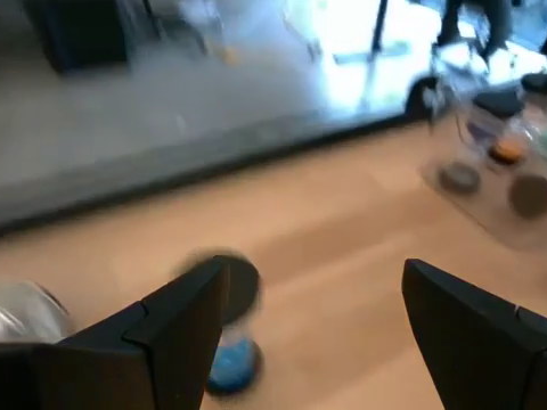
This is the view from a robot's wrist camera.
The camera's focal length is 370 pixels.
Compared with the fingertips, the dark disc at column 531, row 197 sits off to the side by 24.3 centimeters right.
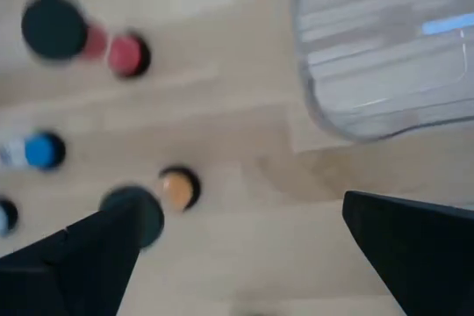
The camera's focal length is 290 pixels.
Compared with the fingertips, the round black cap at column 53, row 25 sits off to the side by 12.1 centimeters left.
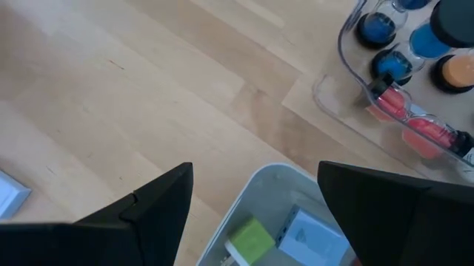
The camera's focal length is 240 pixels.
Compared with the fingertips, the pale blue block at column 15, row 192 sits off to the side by 24.4 centimeters left.
